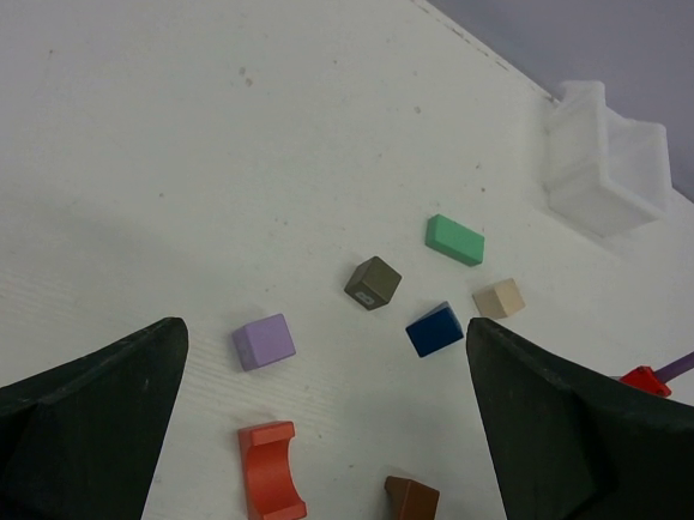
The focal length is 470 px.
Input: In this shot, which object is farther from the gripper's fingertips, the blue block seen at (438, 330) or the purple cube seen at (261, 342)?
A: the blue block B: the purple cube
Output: A
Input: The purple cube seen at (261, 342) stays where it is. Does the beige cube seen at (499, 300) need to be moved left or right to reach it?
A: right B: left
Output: B
